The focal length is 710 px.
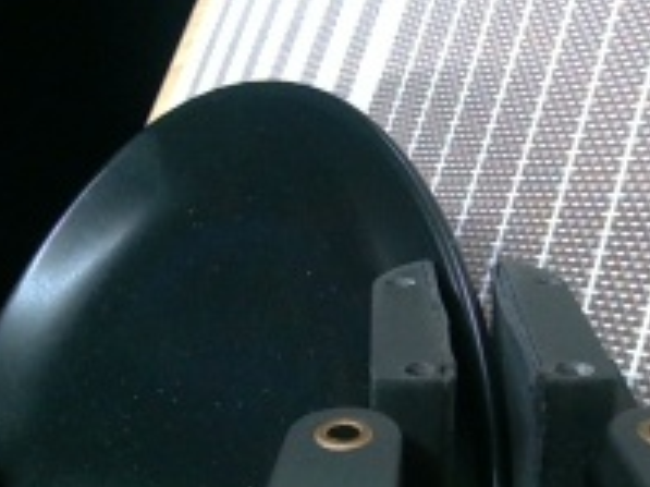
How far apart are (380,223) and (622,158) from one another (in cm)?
4.9

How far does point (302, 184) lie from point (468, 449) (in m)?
0.100

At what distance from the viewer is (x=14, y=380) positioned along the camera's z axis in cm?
22.7

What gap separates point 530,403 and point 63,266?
7.27 inches

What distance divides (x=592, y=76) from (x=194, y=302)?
0.120 metres

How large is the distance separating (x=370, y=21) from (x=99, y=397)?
0.459 ft

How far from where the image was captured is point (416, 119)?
18.8cm

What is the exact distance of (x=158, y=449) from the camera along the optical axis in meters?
0.197

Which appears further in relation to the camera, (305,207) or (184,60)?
(184,60)

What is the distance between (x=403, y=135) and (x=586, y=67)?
5.5cm

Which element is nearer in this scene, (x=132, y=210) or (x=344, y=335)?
(x=344, y=335)

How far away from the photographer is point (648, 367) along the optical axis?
11.3 centimetres

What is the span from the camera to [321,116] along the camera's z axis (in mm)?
165

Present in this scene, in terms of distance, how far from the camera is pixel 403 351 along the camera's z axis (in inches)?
3.15

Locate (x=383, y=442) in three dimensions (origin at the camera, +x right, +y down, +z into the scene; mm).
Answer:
(6, 19, 67)

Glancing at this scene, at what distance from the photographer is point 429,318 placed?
0.288 ft

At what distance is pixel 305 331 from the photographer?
168 millimetres

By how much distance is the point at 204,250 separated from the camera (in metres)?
0.202

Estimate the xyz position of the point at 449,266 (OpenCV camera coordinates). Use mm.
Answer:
(19, 3, 106)

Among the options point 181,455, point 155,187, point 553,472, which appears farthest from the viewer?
point 155,187

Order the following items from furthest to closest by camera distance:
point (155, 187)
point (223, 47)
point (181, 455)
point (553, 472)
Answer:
1. point (223, 47)
2. point (155, 187)
3. point (181, 455)
4. point (553, 472)

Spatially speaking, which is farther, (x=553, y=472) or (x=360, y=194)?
(x=360, y=194)

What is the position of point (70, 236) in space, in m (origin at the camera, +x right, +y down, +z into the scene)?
(-0.077, -0.002, 0.228)
